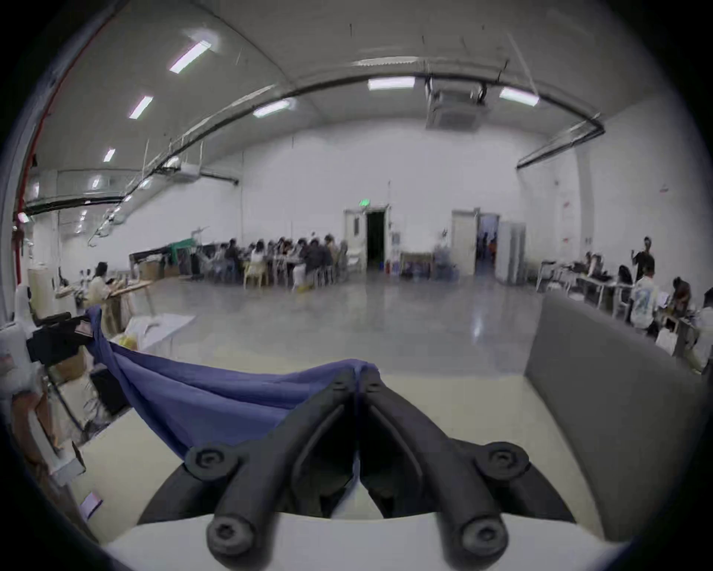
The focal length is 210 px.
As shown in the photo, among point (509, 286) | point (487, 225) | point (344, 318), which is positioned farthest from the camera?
point (487, 225)

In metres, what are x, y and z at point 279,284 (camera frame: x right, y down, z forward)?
(-2.134, -0.049, 5.585)

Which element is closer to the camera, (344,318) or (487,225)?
(344,318)

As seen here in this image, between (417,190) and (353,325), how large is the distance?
17.287 ft

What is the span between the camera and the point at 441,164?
584.2 centimetres

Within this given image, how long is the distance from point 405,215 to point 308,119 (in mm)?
4309

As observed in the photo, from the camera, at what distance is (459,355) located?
7.140 feet

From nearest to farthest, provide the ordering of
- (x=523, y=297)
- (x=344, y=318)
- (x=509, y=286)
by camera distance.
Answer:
1. (x=344, y=318)
2. (x=523, y=297)
3. (x=509, y=286)

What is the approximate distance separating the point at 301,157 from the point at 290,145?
761 mm

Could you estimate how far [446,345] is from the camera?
2.430 metres

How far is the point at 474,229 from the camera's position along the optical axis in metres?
6.151

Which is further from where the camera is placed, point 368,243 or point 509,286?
point 368,243

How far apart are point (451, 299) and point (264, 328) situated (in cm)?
374.7

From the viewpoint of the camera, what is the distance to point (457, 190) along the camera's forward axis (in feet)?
19.503

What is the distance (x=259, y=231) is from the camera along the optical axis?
766.9cm

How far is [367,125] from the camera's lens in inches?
234.16

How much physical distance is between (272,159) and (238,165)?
5.773 feet

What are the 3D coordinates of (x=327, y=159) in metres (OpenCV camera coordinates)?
(-1.022, -4.430, 6.543)

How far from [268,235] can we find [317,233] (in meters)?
2.099

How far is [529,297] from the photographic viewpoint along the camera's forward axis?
4175 mm

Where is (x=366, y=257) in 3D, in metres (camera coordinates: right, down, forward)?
(0.359, -1.012, 7.356)

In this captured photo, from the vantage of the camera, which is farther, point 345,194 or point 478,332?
point 345,194

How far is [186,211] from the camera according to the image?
8011 millimetres
